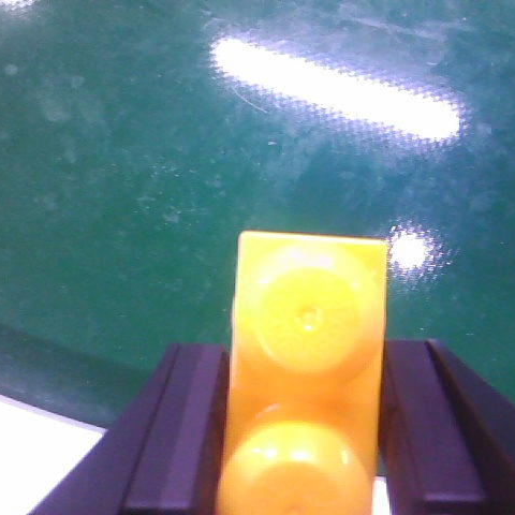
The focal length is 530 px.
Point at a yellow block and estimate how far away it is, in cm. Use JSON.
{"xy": [310, 292], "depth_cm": 9.7}
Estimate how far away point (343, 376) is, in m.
0.10
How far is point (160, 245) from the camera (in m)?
0.29
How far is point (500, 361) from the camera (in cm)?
28.1
